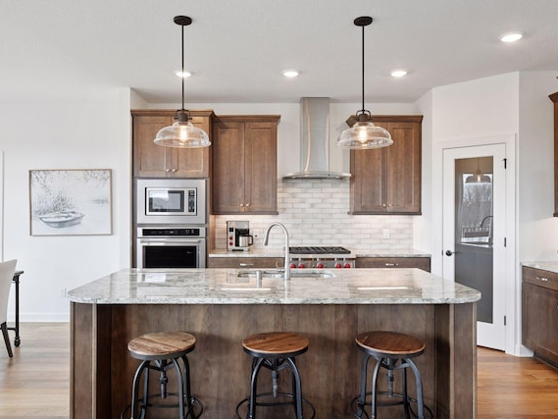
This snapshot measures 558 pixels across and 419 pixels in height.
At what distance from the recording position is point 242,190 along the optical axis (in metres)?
4.56

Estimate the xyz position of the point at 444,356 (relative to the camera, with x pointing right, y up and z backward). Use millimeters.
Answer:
(959, -852, -2263)

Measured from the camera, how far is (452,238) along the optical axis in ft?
13.7

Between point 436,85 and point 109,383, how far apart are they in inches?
161

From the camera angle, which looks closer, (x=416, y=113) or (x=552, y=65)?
(x=552, y=65)

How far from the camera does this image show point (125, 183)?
4.22 metres

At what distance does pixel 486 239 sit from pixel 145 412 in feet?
11.3

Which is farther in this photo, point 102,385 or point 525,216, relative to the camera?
point 525,216

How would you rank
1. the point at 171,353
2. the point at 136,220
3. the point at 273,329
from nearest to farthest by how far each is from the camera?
the point at 171,353, the point at 273,329, the point at 136,220

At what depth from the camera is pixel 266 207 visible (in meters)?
4.58

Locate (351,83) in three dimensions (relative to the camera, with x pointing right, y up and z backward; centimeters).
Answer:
(78, 134, -417)

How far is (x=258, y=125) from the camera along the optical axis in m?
4.57

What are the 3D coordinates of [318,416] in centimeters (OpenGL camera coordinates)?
(24, -127, -239)

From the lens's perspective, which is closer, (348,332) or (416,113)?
(348,332)

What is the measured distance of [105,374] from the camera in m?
2.25

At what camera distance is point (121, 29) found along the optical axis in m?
2.88

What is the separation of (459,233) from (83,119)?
180 inches

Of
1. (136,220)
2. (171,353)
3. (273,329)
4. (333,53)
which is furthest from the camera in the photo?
(136,220)

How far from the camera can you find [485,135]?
3.94 metres

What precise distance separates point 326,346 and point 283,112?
128 inches

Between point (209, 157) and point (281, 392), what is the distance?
8.93 ft

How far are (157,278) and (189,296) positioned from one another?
0.65 meters

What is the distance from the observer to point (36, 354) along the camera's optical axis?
3.60 metres
